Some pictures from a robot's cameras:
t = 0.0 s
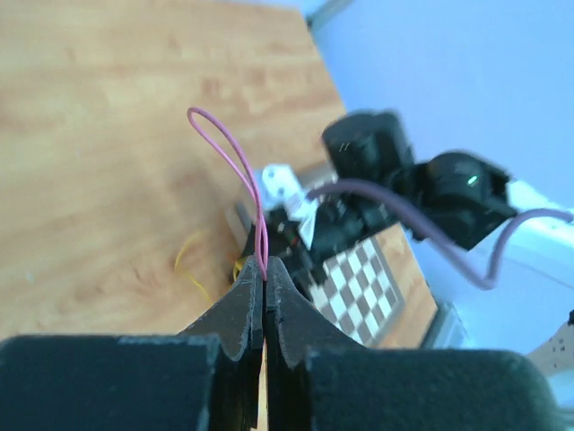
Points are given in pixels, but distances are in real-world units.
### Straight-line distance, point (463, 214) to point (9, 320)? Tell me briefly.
It's about 0.378 m.

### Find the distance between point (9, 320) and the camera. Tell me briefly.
It's about 0.287 m away.

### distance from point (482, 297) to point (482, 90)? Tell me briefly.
roughly 0.453 m

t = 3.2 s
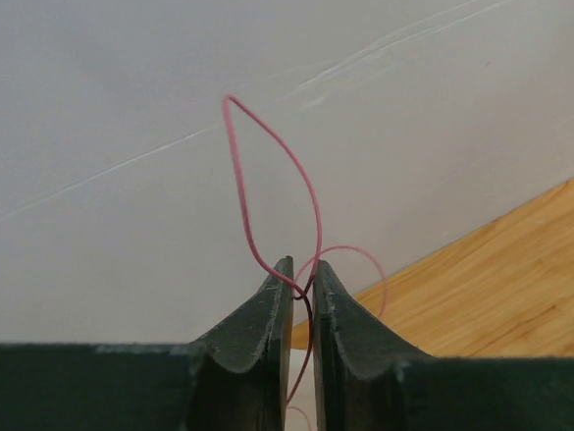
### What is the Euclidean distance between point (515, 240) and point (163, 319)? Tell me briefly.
Around 0.319 m, point to point.

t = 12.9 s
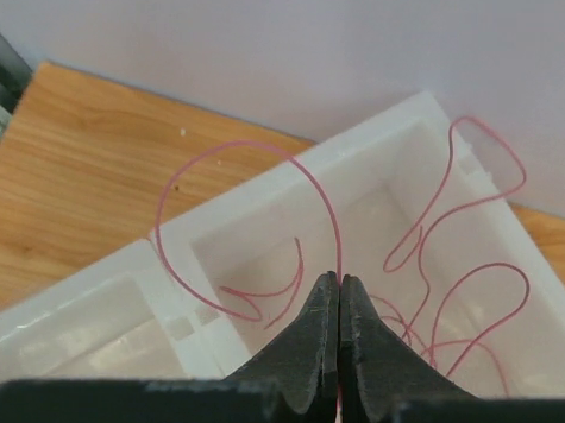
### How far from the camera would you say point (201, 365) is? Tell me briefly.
0.173 m.

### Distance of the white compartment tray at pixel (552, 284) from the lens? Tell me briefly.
I'd estimate 0.177 m.

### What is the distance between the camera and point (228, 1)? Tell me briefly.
It's about 0.193 m away.

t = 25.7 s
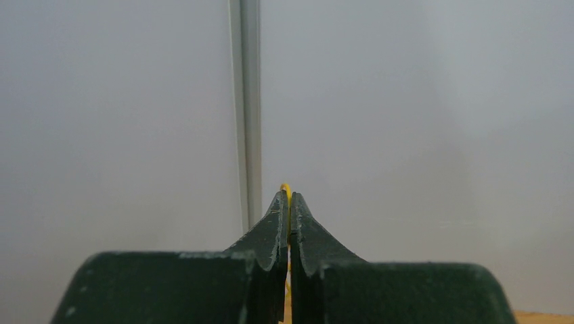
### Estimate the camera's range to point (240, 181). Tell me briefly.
Point (240, 181) sits about 0.451 m away.

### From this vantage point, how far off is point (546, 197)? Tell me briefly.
It's about 0.465 m away.

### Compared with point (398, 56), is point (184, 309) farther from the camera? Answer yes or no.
no

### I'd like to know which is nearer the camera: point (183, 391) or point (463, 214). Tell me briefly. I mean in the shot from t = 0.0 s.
Closer: point (183, 391)

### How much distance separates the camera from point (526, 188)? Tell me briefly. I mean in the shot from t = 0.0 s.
0.373 m or so.

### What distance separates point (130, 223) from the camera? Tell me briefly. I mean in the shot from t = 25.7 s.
Depth: 0.497 m.

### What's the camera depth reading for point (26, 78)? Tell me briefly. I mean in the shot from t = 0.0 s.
Its depth is about 0.352 m.

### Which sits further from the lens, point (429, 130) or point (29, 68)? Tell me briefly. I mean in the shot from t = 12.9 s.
Point (29, 68) is the more distant one.

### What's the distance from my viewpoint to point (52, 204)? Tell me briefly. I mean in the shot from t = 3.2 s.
Point (52, 204) sits about 0.188 m away.

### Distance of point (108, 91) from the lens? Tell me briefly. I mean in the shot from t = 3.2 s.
Depth: 0.164 m.

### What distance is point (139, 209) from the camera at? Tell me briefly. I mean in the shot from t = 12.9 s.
Looks like 0.274 m.

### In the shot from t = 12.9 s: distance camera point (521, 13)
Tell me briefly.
Somewhere near 0.148 m.

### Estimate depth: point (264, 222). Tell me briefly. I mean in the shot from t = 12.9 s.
The depth is 0.204 m.

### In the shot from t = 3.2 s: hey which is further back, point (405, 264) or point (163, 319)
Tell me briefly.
Point (405, 264) lies farther out.

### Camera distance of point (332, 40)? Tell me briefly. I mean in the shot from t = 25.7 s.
0.366 m.

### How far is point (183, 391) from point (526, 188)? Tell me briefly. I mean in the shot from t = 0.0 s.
approx 0.416 m

